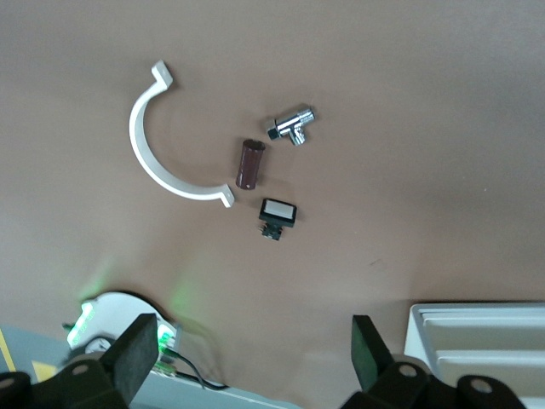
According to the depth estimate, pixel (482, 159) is 40.5 cm from the camera.
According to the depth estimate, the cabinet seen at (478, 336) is 51.7 cm from the camera.
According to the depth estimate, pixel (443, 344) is 49.8 cm from the camera.
